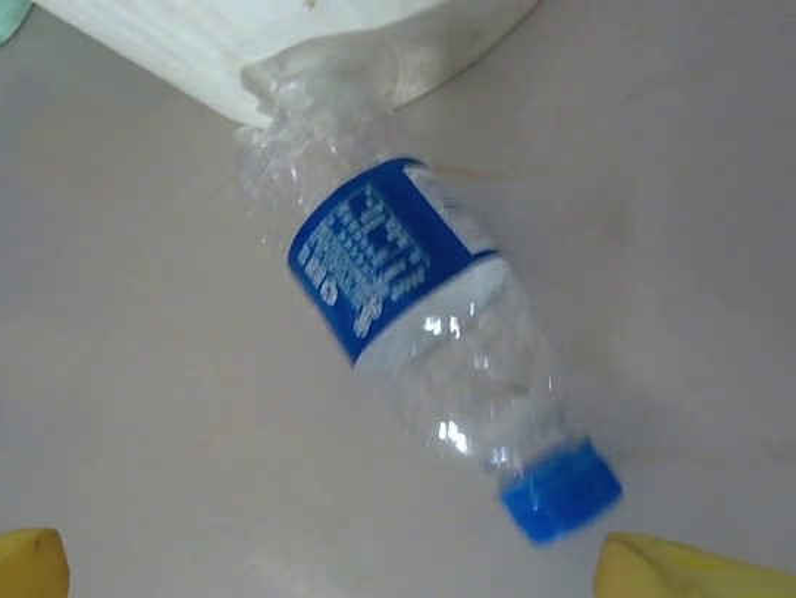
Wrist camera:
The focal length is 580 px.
Operator: Tell me whether the fallen bottle at pixel (422, 315) needs to go down or up in the image to reach the bin at pixel (341, 53).
Robot: Up.
Operator: Seen in this image, does the gripper lie left or right of the fallen bottle at pixel (422, 315)?
Robot: Left.
Operator: In the direction the gripper is pointing, would moving 9.5 cm take the fingertips beyond the fallen bottle at pixel (422, 315)? Write 1 for yes and 0 for no.
Robot: 1
